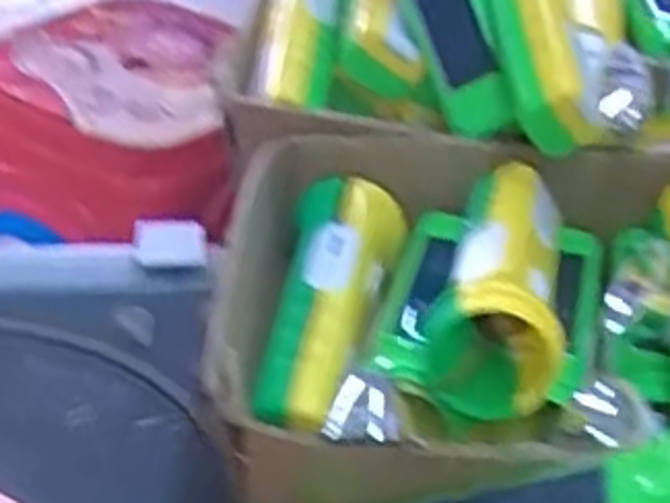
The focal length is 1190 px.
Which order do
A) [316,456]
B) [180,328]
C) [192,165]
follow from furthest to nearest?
[192,165]
[180,328]
[316,456]

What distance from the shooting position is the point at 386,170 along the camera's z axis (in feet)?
1.927

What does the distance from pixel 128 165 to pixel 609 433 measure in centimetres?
77.8

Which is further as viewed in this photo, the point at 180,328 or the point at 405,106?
the point at 180,328

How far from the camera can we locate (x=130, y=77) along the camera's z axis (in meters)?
1.274

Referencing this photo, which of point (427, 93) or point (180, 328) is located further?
point (180, 328)

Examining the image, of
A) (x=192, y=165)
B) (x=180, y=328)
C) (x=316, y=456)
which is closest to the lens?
(x=316, y=456)

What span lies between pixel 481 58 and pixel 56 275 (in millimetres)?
293

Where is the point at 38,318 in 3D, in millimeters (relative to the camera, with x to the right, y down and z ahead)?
(-182, 42, 740)

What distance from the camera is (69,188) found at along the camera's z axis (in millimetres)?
1213

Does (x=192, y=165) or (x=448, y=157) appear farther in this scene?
(x=192, y=165)

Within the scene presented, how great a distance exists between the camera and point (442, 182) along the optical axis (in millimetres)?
585

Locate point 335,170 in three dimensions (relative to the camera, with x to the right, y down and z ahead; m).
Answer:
(0.000, -0.040, 0.596)

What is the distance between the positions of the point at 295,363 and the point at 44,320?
30.2cm

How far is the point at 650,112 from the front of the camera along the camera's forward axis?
57.0 centimetres

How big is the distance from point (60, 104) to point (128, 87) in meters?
0.088

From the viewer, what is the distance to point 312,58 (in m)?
0.643

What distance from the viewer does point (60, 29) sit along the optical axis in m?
1.312

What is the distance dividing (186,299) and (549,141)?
0.864 feet

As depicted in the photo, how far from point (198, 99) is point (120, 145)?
122mm

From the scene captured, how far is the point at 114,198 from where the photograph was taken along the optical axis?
46.43 inches

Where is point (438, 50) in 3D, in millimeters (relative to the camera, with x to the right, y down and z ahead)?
(53, -102, 620)

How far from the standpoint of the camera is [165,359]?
73.8 cm
